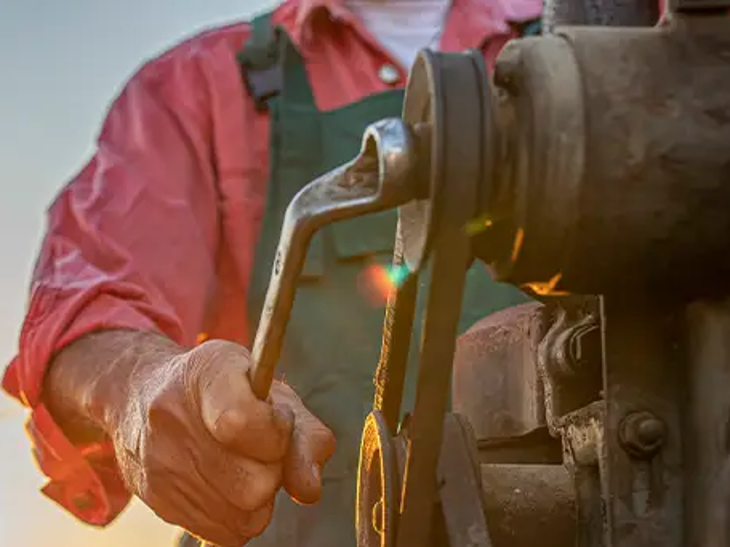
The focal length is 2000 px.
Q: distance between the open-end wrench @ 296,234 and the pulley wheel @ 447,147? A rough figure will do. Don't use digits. One hundred twenty-one millimetres.
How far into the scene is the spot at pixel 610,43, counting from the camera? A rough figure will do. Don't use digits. One thousand one hundred four millimetres.
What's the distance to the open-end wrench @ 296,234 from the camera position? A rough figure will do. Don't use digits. One thousand one hundred seventy-two millimetres.
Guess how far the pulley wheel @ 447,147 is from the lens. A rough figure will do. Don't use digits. One thousand eighty-seven millimetres.
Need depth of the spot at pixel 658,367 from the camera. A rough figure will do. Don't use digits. One thousand one hundred forty-one millimetres.
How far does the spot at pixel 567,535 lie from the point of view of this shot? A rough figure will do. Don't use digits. One thousand two hundred eighteen millimetres.
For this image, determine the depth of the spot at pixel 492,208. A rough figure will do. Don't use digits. One thousand one hundred seventeen millimetres.
